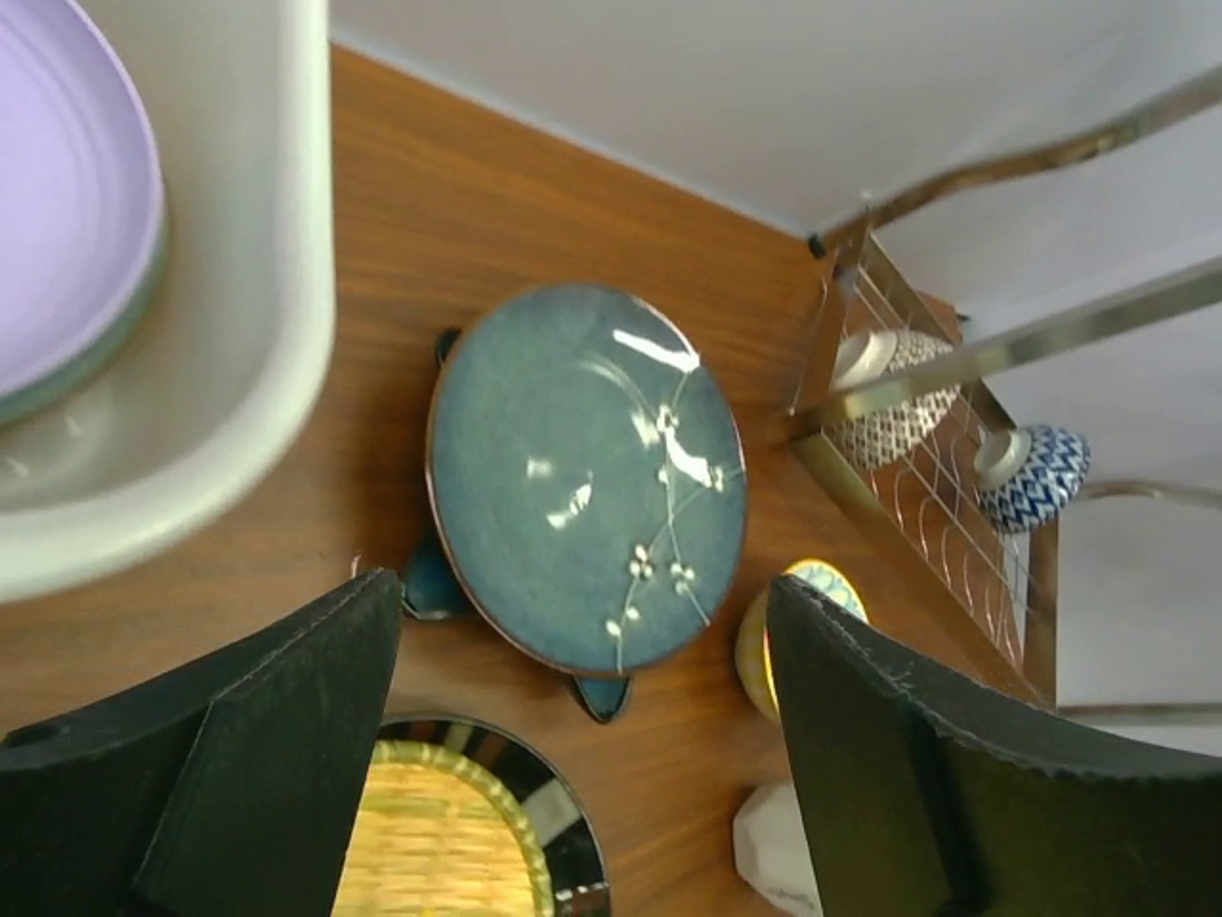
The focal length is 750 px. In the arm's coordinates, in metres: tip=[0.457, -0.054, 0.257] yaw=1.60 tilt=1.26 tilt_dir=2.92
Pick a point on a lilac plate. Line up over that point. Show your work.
Lilac plate: pixel (83, 195)
Going straight down, the gripper lands at: (263, 661)
Gap right in the image ≈ -0.101 m
Gap up in the image ≈ 0.152 m
Image right, in the arm's axes = (cos(yaw), sin(yaw)) = (cos(1.60), sin(1.60)) = (-0.029, 1.000)
Image up, in the arm's axes = (-sin(yaw), cos(yaw)) = (-1.000, -0.029)
Move = gap right × image right + gap up × image up = -0.101 × (-0.029, 1.000) + 0.152 × (-1.000, -0.029) = (-0.149, -0.105) m
Target = tip + move = (0.457, -0.054) + (-0.149, -0.105) = (0.308, -0.159) m
Distance to move = √((-0.149)² + (-0.105)²) = 0.182 m
Lined up already (within 0.02 m)? 0.182 ≥ 0.02, so no
